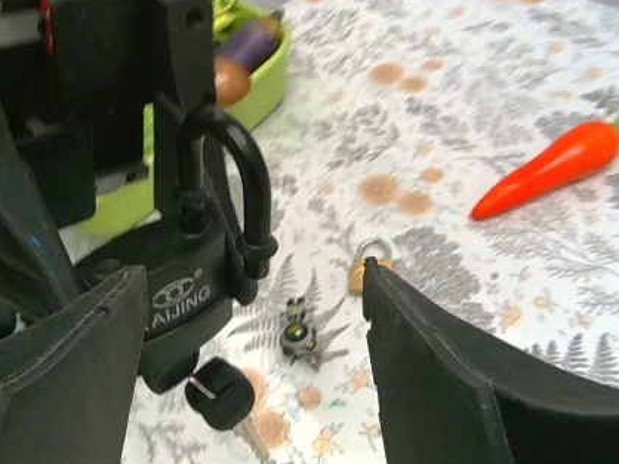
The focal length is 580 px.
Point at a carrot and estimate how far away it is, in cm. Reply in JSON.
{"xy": [587, 148], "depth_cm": 50.4}
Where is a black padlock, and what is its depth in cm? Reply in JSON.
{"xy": [221, 396], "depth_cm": 25.3}
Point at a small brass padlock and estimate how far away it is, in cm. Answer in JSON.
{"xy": [375, 245], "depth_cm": 54.1}
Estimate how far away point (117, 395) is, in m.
0.120
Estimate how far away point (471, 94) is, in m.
0.634
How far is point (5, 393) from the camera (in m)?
0.070
